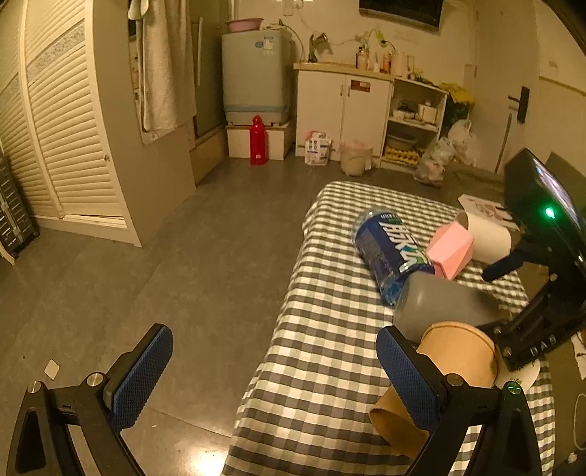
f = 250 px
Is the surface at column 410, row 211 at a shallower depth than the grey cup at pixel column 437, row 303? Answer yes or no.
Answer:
no
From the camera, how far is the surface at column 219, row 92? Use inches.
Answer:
65 inches
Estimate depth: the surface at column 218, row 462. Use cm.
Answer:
43 centimeters
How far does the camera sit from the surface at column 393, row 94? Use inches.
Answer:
69 inches
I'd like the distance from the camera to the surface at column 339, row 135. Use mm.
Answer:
1856 millimeters
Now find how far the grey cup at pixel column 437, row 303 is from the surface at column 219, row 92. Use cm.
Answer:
202 centimeters
